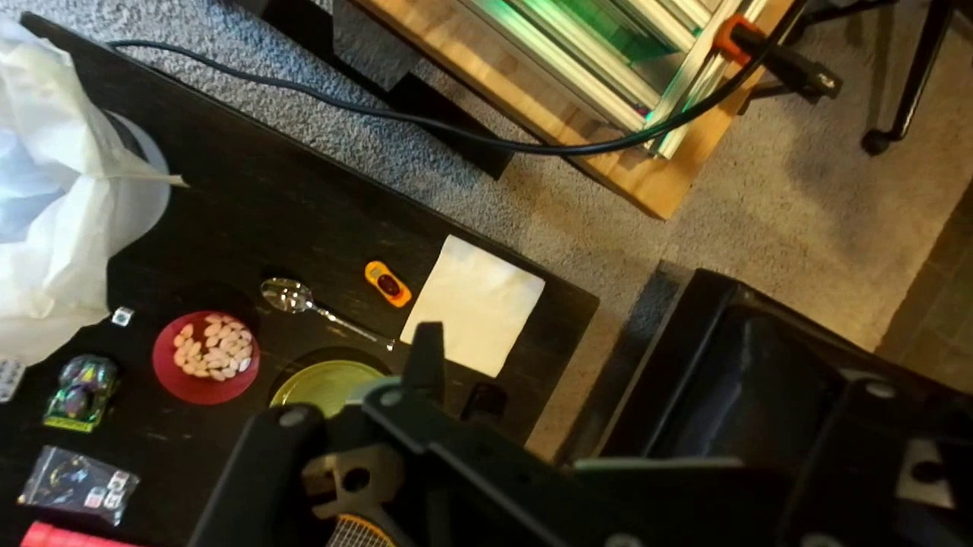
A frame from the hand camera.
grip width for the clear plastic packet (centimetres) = 8
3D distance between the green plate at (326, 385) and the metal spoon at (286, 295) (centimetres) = 14
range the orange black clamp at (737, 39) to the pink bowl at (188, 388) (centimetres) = 74
